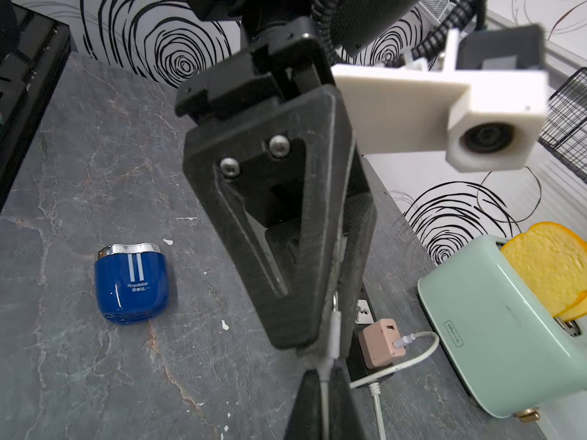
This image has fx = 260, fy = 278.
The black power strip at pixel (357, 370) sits 250 mm from the gripper's fingertips.
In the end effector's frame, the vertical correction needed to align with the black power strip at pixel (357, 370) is 193 mm down.
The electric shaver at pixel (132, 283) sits 219 mm from the gripper's fingertips.
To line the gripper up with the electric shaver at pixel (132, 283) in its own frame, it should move 171 mm left and 53 mm down.
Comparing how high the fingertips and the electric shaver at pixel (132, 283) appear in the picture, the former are lower.
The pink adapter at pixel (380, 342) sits 222 mm from the gripper's fingertips.
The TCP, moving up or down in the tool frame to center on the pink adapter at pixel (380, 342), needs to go 149 mm down.
